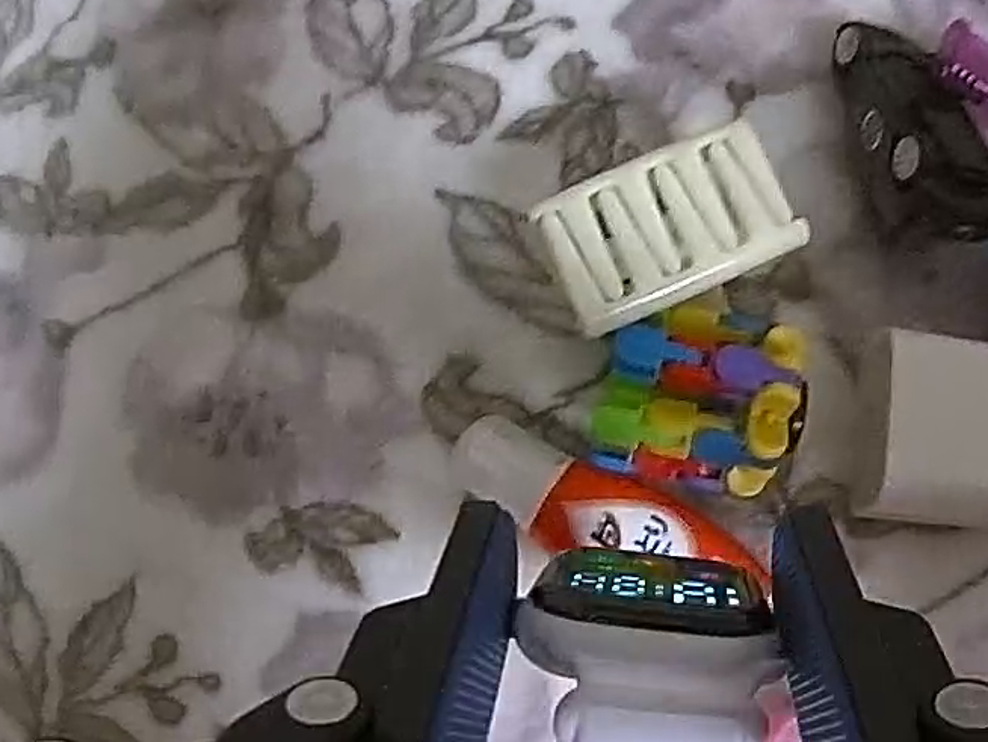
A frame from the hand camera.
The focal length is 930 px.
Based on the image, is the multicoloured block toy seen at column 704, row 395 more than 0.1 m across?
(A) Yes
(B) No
B
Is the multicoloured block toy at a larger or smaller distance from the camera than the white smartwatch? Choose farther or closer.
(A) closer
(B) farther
B
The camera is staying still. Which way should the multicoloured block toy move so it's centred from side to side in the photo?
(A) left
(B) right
A
